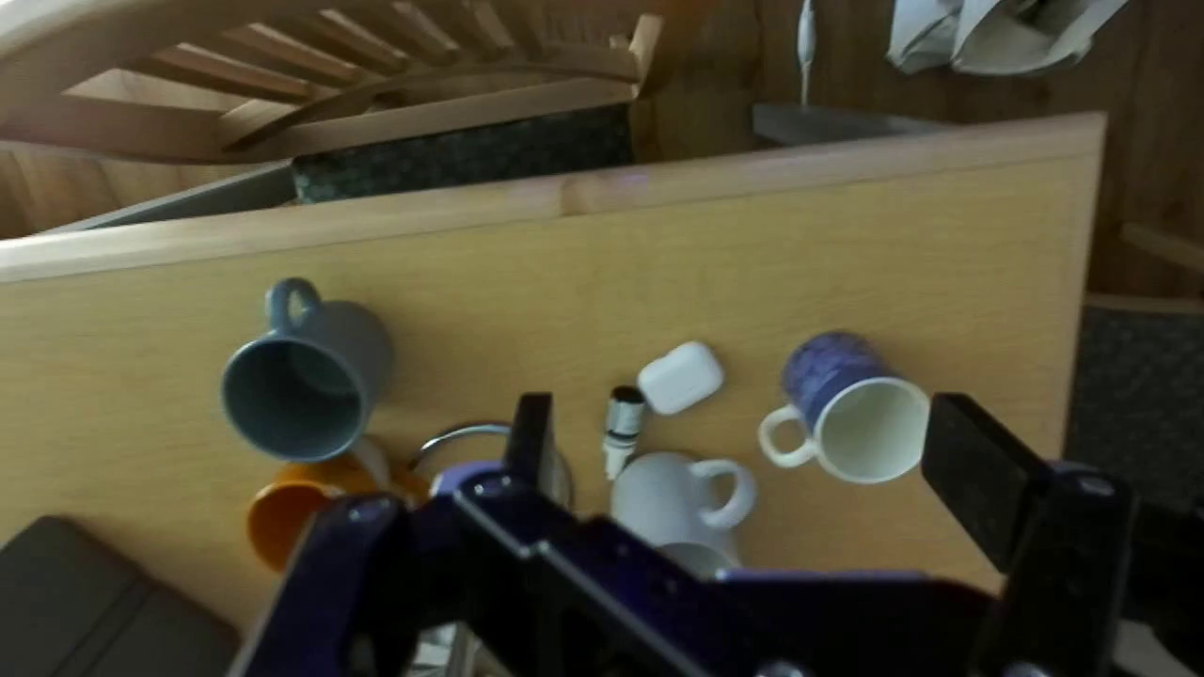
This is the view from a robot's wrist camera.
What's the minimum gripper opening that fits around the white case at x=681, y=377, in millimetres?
44 millimetres

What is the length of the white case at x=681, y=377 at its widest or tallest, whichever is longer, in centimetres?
6.2 centimetres

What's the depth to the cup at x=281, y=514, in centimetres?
50.3 centimetres

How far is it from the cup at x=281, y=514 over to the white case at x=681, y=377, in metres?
0.310 metres

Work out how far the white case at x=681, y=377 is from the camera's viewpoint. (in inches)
20.4 inches

